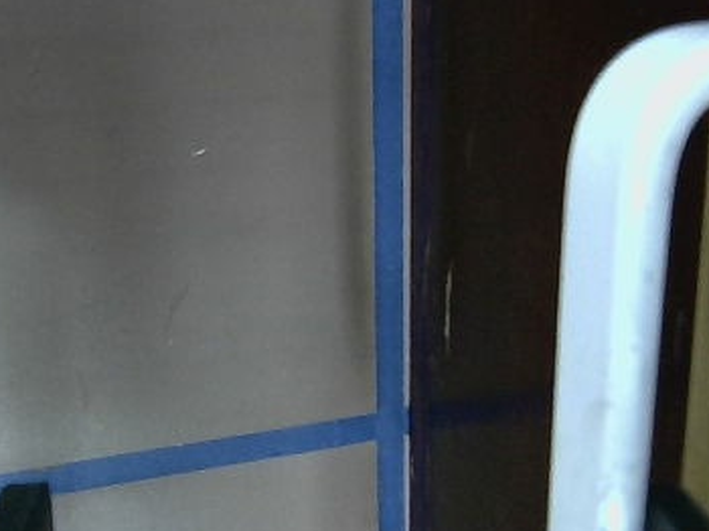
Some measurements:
Please say whether the white handle located at (604, 386) lies to the right of the robot's hand. True or false? True.
How much space is there between your fingertips and the drawer located at (501, 19)? (in centimetres) 13.2 cm.
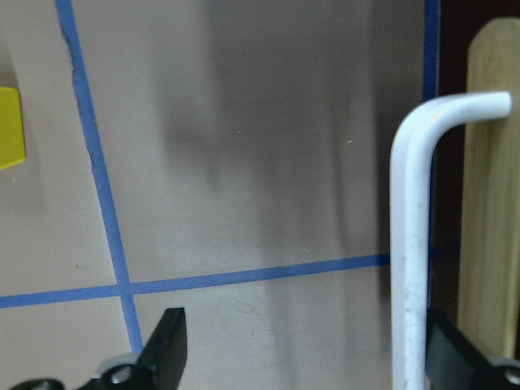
Please say whether the handle located at (409, 244) lies to the right of the robot's hand. True or false? True.
